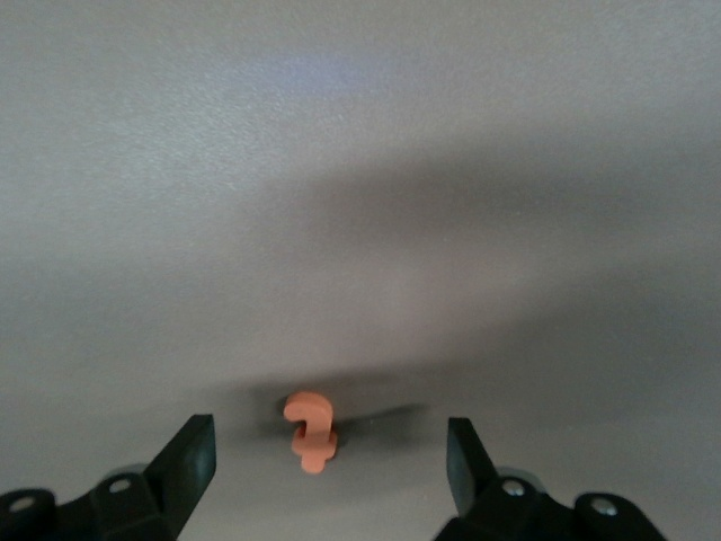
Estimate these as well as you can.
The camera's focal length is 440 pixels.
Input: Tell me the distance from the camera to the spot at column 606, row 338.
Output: About 15.7 centimeters
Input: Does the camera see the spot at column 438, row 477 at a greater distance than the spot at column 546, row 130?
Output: Yes
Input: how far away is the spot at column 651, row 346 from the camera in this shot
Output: About 15.7 centimeters
